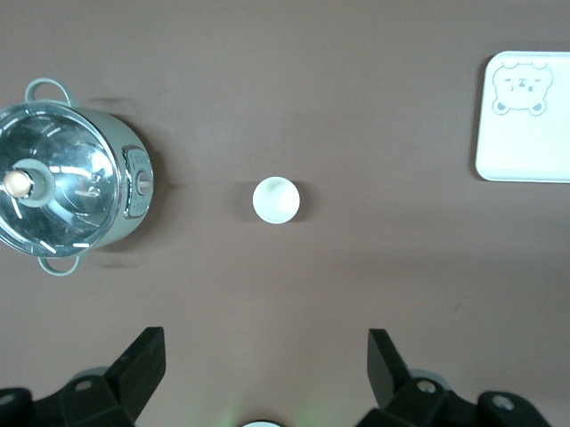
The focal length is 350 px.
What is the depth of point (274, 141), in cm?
63.7
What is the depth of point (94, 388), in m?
0.104
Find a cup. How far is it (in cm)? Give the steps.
Pixel: (276, 195)
Edges: (276, 176), (276, 223)
Apparent size = 223 - 176 = 47 px
Physical size: about 7.7 cm
Distance = focal length * physical size / apparent size = 350 * 7.7 / 47 = 57.3 cm
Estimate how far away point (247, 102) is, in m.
0.628
